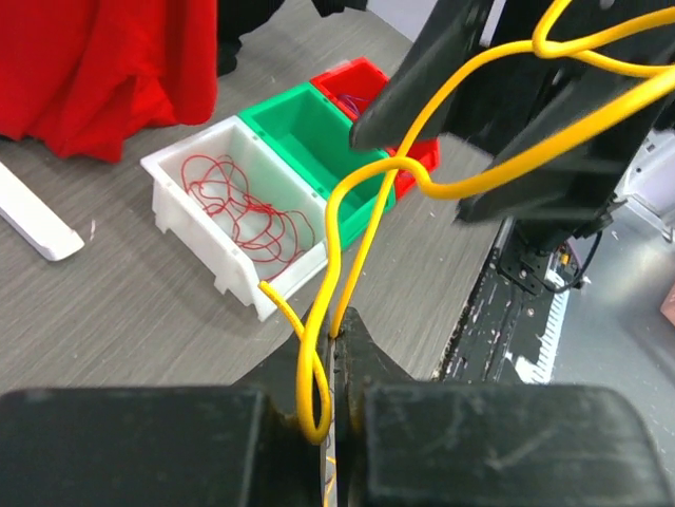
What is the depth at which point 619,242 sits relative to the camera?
776 millimetres

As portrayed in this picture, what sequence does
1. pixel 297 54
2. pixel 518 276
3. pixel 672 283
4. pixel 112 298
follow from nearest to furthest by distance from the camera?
pixel 112 298 < pixel 518 276 < pixel 297 54 < pixel 672 283

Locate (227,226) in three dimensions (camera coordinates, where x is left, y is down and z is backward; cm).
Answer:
(12.0, -2.9, -49.8)

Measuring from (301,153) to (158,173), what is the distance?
227 millimetres

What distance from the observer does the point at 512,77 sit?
220mm

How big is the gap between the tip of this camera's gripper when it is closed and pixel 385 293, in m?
0.40

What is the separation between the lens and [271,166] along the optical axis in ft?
1.57

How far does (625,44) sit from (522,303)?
49.1 cm

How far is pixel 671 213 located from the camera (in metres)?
0.86

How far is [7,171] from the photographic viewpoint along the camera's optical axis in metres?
0.42

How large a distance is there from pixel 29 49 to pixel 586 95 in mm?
394

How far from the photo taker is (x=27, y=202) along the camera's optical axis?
415 millimetres

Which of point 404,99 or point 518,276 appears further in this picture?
point 518,276

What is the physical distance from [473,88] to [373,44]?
63.5 centimetres

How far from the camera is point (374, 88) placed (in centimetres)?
63.7

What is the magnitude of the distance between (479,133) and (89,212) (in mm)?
389

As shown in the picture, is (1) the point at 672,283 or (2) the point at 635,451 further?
(1) the point at 672,283

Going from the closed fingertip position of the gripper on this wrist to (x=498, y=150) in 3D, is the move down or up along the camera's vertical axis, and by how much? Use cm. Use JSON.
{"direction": "up", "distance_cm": 7.2}

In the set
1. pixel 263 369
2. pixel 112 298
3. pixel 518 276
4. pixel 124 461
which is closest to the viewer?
pixel 124 461

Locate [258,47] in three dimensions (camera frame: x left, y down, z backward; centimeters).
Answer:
(11.8, -30.9, -68.3)

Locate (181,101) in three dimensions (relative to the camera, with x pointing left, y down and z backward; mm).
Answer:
(138, -134, -403)

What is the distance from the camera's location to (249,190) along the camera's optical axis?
0.52 meters

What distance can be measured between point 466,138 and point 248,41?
21.25 inches

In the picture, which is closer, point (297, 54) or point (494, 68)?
point (494, 68)

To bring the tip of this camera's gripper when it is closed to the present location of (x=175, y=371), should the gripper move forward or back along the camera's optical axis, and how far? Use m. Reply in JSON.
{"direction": "forward", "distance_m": 0.261}

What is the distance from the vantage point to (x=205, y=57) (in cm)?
37.2

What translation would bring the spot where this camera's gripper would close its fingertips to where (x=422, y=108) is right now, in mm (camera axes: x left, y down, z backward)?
(-43, -88, -69)
